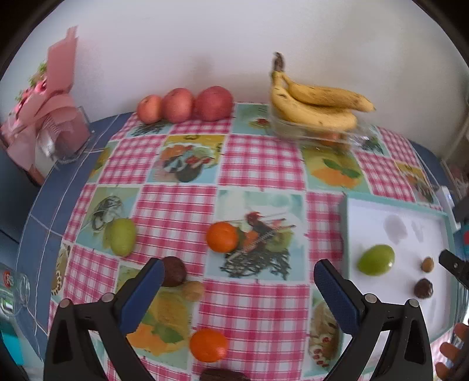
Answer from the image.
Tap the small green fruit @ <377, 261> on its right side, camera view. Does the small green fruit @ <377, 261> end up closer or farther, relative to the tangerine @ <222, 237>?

closer

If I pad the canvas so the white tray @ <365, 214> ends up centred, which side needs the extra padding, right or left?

right

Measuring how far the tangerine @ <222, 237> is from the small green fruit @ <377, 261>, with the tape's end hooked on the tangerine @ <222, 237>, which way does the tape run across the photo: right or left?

right

